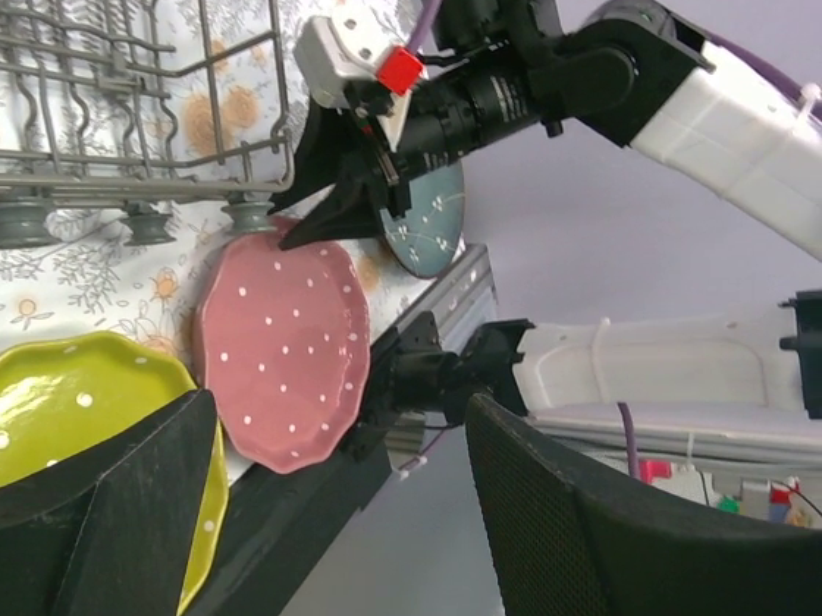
By how much, and which way, is the rack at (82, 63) off to the side of the gripper? Roughly is fine. -> Left: 15 cm
By how much, and which way, is the pink dotted plate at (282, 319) off to the side of the gripper? Roughly is fine. -> Left: 5 cm
Along the viewing direction, how far away is the rack? Roughly is fine. -> Around 33 cm
How far should the end effector advance along its axis to be level with the pink dotted plate? Roughly is fine. -> Around 22 cm
